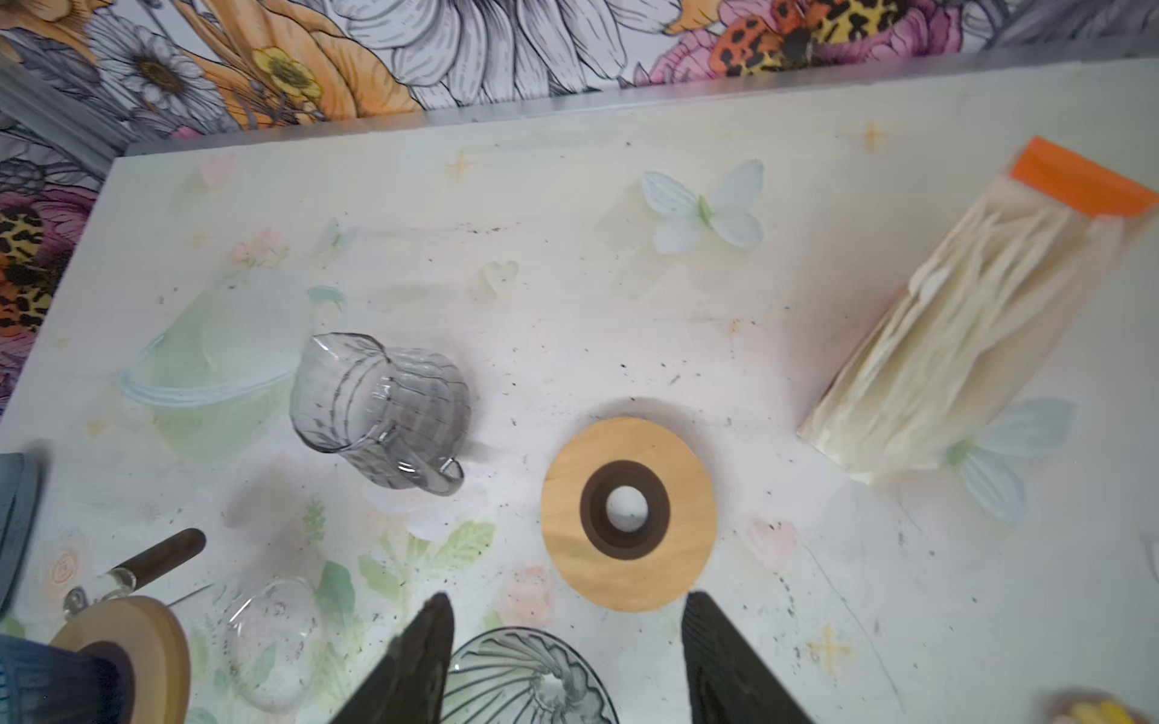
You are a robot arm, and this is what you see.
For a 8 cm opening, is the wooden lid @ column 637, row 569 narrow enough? no
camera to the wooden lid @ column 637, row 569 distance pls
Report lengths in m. approximately 0.266 m
